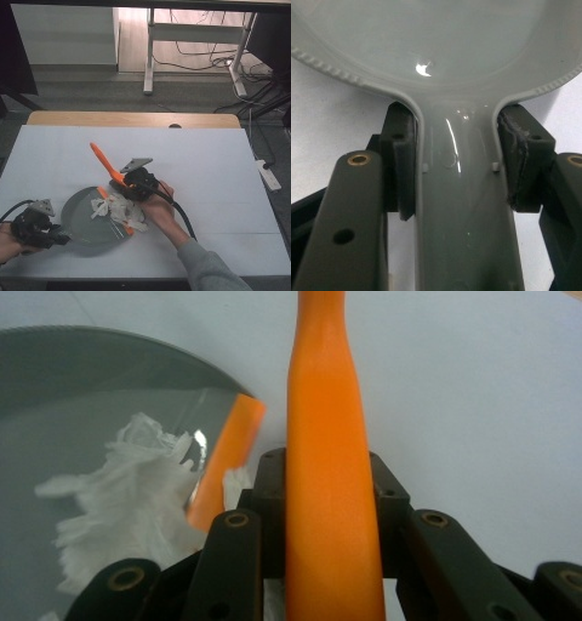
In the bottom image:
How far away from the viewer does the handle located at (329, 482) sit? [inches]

3.1 inches

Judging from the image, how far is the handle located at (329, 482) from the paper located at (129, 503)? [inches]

4.0 inches

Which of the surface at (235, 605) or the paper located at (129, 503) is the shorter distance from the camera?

The surface at (235, 605)

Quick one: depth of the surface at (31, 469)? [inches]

5.9 inches

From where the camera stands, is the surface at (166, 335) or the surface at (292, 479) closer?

The surface at (292, 479)

